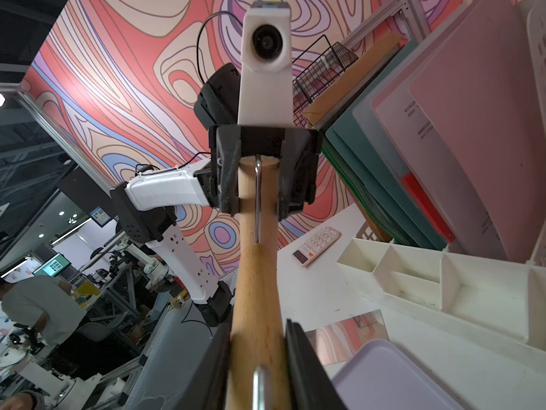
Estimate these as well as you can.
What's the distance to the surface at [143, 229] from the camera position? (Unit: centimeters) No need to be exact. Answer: The depth is 44 cm.
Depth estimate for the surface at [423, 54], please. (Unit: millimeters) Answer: The surface at [423, 54] sits about 294 mm away.
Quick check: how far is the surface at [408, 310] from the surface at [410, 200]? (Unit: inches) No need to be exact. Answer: Somewhere around 7 in.
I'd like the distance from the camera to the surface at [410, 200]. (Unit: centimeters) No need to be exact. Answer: Looks like 34 cm.
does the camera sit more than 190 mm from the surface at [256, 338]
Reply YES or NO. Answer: NO
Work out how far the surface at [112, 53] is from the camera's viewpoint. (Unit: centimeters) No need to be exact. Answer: Estimated at 63 cm.
